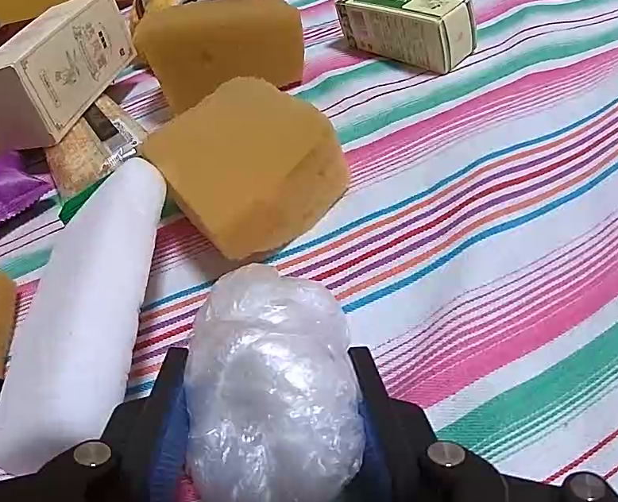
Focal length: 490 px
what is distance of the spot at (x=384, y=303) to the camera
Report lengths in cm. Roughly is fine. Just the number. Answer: 14
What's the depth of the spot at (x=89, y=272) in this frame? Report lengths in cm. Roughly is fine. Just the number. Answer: 12
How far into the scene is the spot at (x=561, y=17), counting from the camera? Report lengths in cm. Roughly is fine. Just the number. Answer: 24
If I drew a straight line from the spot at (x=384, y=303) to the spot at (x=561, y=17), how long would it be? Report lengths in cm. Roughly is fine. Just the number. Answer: 22
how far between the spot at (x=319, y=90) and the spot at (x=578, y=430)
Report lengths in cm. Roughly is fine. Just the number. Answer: 19
